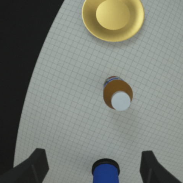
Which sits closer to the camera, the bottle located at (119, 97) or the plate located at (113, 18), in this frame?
The bottle.
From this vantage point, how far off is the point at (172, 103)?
37.3 centimeters.
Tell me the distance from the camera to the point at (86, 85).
38.4 centimeters.
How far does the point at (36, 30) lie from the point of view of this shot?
97.9 centimeters.
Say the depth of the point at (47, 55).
37.9 centimeters.
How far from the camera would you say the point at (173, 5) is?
32.1 centimeters.
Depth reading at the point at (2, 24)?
99.0 centimeters.
